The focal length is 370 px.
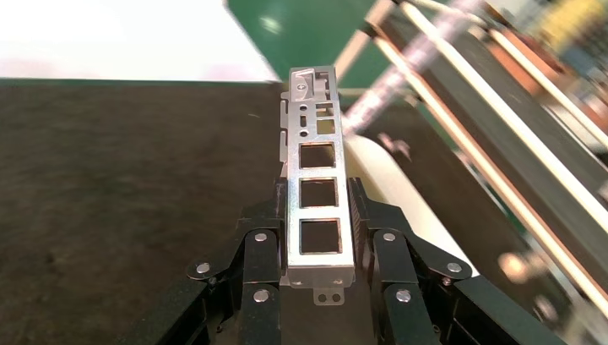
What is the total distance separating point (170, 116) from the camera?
378 millimetres

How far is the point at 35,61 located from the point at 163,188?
31.8 cm

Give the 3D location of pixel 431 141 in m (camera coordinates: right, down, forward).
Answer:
(0.529, -0.127, 1.548)

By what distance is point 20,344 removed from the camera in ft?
0.680

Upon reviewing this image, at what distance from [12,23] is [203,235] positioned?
0.435 meters

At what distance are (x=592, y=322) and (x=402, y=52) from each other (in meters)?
1.185

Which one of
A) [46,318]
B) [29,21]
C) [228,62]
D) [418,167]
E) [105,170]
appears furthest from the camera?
[418,167]

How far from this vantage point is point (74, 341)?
0.721ft

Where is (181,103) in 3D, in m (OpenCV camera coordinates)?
(-0.133, -0.074, 0.398)

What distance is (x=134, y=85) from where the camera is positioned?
38.4 centimetres

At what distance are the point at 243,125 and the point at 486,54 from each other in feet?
4.376

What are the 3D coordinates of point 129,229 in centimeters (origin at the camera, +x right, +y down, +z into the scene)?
(-13.7, 4.5, 28.3)

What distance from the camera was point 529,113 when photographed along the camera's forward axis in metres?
1.255

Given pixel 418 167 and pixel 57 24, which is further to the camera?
pixel 418 167

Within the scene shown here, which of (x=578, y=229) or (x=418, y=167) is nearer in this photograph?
(x=578, y=229)

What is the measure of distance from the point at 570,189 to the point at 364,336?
2.382 ft

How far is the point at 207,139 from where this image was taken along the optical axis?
0.381 m

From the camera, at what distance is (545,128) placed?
1252 millimetres

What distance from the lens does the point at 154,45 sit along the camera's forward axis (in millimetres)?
616

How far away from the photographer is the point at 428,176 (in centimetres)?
138.7

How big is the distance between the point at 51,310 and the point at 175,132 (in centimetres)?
19.4

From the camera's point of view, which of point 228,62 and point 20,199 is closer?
point 20,199

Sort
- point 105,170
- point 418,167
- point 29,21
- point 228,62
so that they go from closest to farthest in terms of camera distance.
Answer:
1. point 105,170
2. point 29,21
3. point 228,62
4. point 418,167
